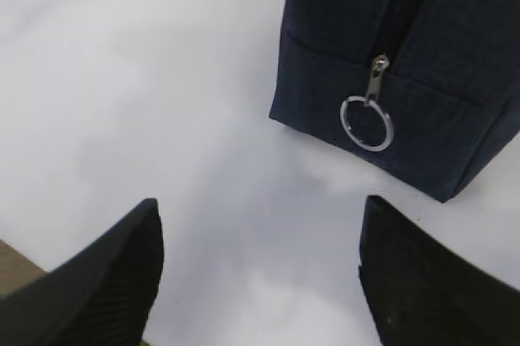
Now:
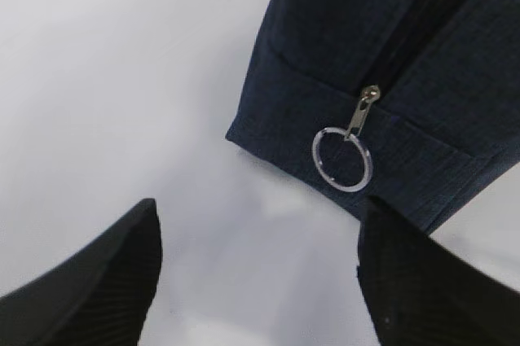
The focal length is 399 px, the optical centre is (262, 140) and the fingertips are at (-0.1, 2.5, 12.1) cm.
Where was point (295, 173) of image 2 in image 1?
[332, 141]
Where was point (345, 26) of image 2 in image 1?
[347, 8]
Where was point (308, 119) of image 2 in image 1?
[332, 92]
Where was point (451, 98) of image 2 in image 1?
[449, 56]
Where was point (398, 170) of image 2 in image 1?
[419, 127]
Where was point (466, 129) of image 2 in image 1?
[469, 82]
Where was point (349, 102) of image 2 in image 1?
[363, 73]
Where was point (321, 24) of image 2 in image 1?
[326, 9]
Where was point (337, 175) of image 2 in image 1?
[367, 137]
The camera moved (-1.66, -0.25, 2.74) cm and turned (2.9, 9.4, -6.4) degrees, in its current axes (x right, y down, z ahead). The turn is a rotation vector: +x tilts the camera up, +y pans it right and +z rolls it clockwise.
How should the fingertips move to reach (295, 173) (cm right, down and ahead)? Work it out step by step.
In image 1: (332, 141)
Lens distortion: small
With the camera's turn undone = (332, 141) rotated by (-2.9, -9.4, 6.4) degrees = (264, 165)
Parallax in x = 264 - 295 = -31 px
Pixels from centre = 264 - 262 = 2 px
Depth = (focal length * move right - pixels from centre * move ahead) / parallax = (399 * (-1.66) - 2 * 2.74) / (-31) = (-662.34 - 5.48) / (-31) = -667.82 / (-31) = 21.5 cm
Right of the camera = (x - centre x) * depth / focal length = (295 - 262) * 21.5 / 399 = 1.8 cm
Down from the camera = (y - centre y) * depth / focal length = (173 - 140) * 21.5 / 399 = 1.8 cm
From the fingertips = (right, down, depth) - fingertips = (1.8, 1.8, 21.5) - (-0.1, 2.5, 12.1) = (1.9, -0.7, 9.4) cm
Is that point where the fingertips would close? no
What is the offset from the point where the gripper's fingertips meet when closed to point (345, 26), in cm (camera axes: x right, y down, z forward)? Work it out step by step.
In image 1: (347, 8)
Lens distortion: small
With the camera's turn undone = (347, 8) rotated by (-2.9, -9.4, 6.4) degrees = (292, 39)
Parallax in x = 292 - 345 = -53 px
Pixels from centre = 292 - 262 = 30 px
Depth = (focal length * move right - pixels from centre * move ahead) / parallax = (399 * (-1.66) - 30 * 2.74) / (-53) = (-662.34 - 82.2) / (-53) = -744.54 / (-53) = 14.0 cm
Right of the camera = (x - centre x) * depth / focal length = (345 - 262) * 14.0 / 399 = 2.9 cm
Down from the camera = (y - centre y) * depth / focal length = (26 - 140) * 14.0 / 399 = -4.0 cm
From the fingertips = (right, down, depth) - fingertips = (2.9, -4.0, 14.0) - (-0.1, 2.5, 12.1) = (3.0, -6.5, 1.9) cm
Is that point where the fingertips would close? no
